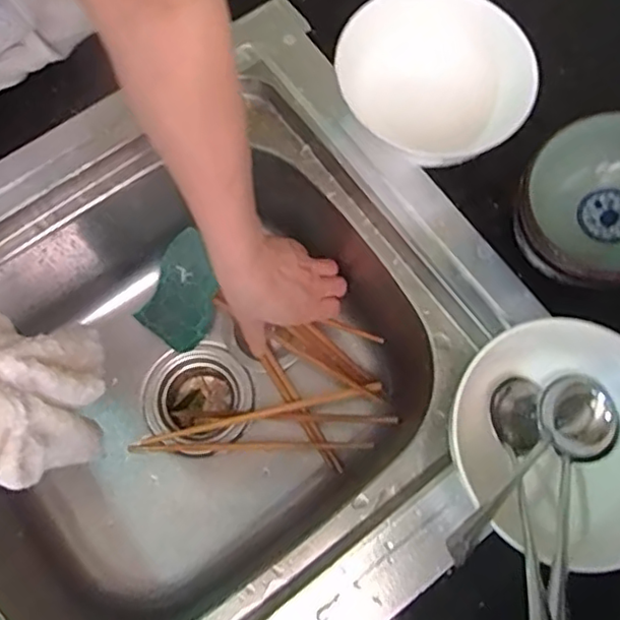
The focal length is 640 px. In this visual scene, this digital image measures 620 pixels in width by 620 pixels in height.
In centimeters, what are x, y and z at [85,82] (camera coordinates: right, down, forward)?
(-19.6, -19.9, 54.7)

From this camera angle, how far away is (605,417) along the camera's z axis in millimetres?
450

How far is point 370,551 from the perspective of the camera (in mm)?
451

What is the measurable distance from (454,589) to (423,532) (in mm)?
41

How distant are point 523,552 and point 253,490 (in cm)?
30.8

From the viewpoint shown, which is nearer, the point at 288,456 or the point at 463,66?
the point at 463,66

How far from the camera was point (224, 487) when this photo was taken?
633mm

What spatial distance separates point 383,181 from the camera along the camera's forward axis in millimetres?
521

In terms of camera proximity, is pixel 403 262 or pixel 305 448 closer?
pixel 403 262

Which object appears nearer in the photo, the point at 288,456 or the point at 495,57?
the point at 495,57

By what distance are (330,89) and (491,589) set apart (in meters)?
0.400

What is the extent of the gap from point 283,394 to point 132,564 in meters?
0.201

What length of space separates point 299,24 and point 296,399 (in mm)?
349

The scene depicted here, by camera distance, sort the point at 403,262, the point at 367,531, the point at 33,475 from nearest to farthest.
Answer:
the point at 33,475
the point at 367,531
the point at 403,262

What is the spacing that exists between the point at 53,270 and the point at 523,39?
0.438 metres

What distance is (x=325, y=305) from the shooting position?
597mm

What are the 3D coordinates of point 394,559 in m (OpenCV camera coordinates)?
(0.057, 0.169, 0.451)

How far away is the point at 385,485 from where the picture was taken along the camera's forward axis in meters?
0.479

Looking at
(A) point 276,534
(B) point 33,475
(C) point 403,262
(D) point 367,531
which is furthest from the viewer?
(A) point 276,534

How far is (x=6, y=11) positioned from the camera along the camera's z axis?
293mm

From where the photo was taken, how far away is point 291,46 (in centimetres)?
54.8

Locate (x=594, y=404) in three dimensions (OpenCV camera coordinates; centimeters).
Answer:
(19.4, 6.4, 45.0)

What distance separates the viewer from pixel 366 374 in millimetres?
640
